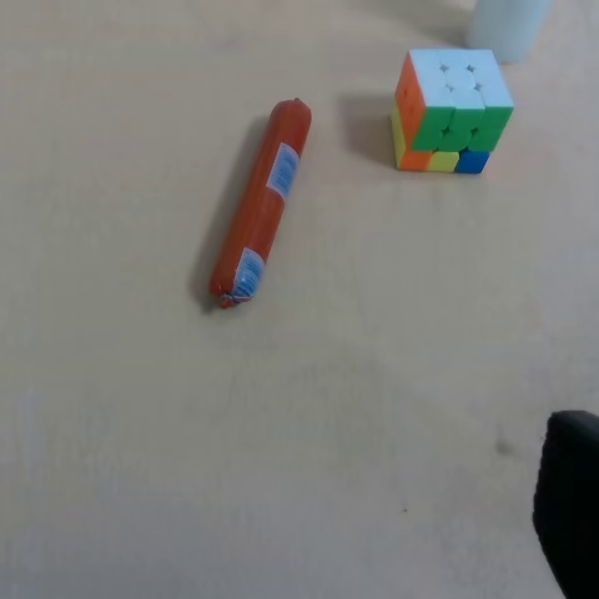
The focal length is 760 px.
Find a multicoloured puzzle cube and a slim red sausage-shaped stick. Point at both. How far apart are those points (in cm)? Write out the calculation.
Multicoloured puzzle cube: at (453, 109), depth ≈ 45.5 cm
Slim red sausage-shaped stick: at (237, 275), depth ≈ 41.7 cm
Difference in the image plane ≈ 16.4 cm
Depth difference = 45.5 - 41.7 = 3.8 cm
Total distance = sqrt(difference in the image plane^2 + depth difference^2) = sqrt(16.4^2 + 3.8^2) = 16.8 cm
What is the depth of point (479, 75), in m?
0.472
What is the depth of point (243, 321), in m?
0.425
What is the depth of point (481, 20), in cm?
56.5
